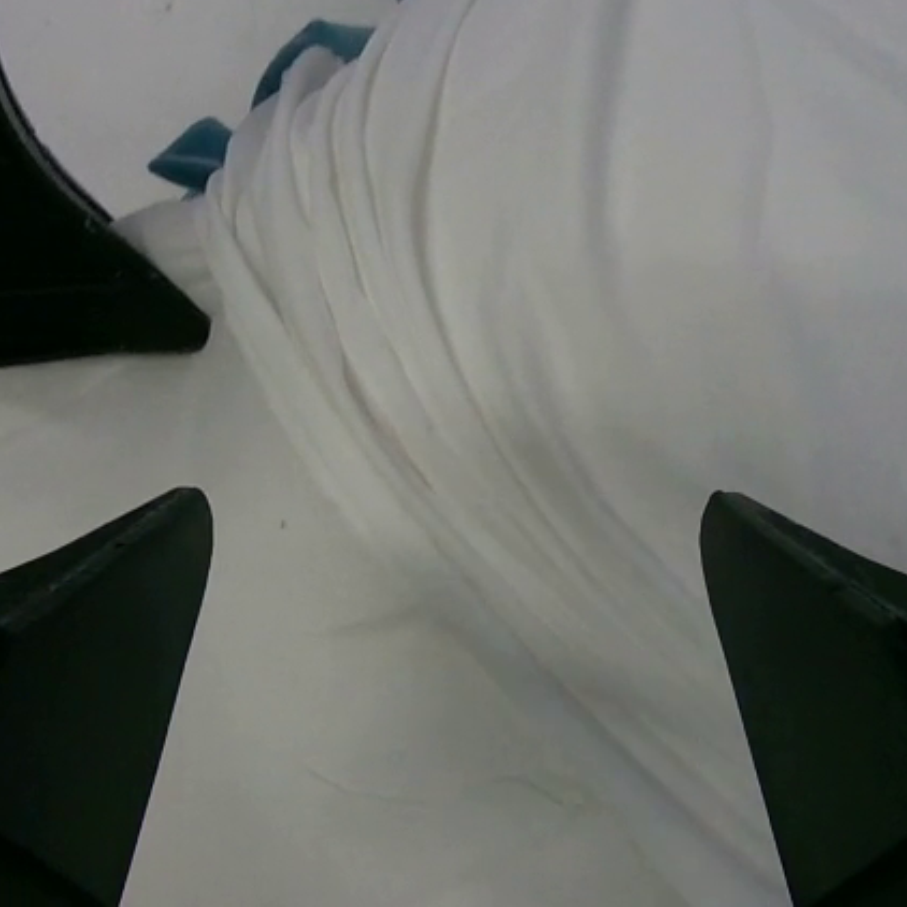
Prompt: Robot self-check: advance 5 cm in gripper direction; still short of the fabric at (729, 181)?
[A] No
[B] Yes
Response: [B]

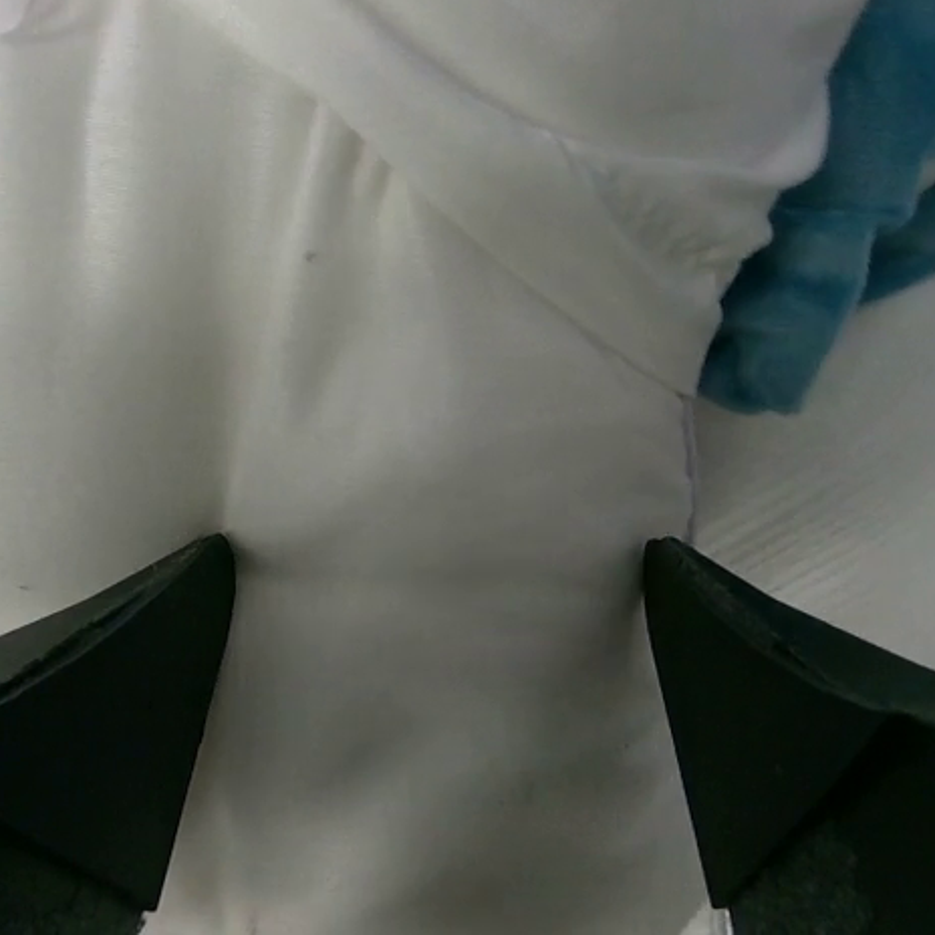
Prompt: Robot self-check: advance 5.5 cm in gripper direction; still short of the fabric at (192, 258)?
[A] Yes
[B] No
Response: [B]

